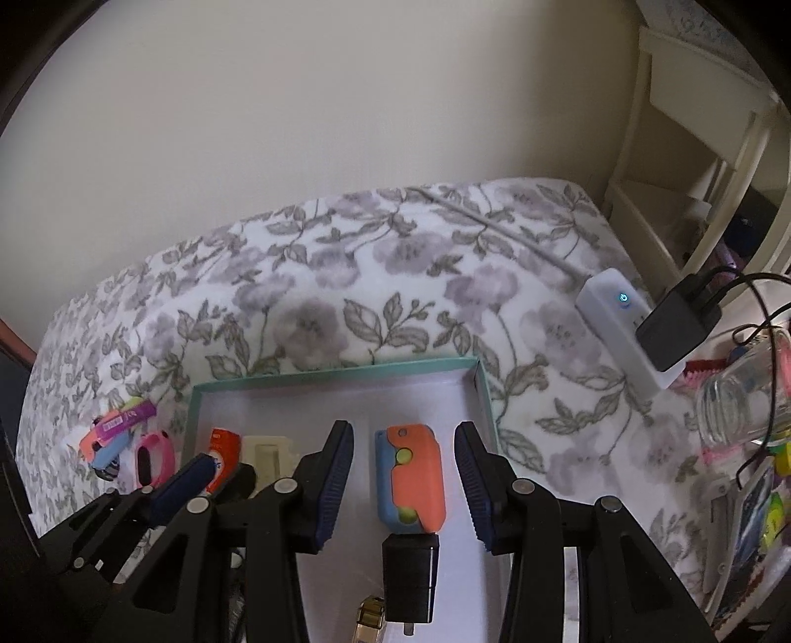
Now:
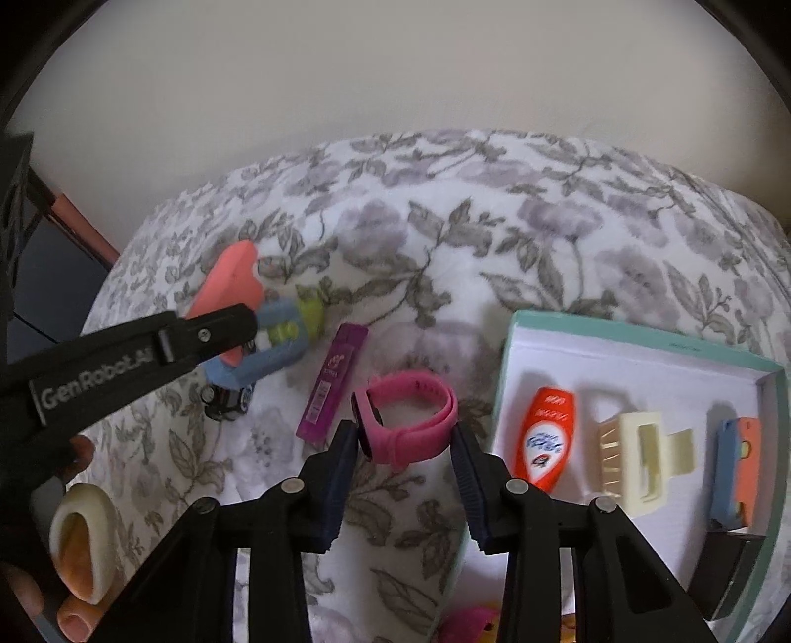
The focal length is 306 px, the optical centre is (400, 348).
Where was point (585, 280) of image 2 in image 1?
[264, 343]
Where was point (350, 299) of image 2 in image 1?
[148, 389]
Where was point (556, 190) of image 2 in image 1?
[268, 267]
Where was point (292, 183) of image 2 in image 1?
[128, 298]
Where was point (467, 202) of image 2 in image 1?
[206, 301]
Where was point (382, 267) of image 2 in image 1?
[162, 364]
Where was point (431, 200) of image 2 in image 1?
[189, 305]
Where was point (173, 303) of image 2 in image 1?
[72, 403]
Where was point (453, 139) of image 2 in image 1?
[219, 238]
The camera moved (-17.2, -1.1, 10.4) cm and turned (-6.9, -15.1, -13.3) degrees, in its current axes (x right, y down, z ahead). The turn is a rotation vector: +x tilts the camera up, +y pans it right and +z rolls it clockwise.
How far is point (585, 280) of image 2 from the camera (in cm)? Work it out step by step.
In image 1: (264, 343)
Lens distortion: too large to triangulate
Depth by eye ≈ 17.7 cm
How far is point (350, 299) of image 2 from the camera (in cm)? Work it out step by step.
In image 1: (148, 389)
Lens distortion: too large to triangulate
Depth by eye ≈ 21.7 cm
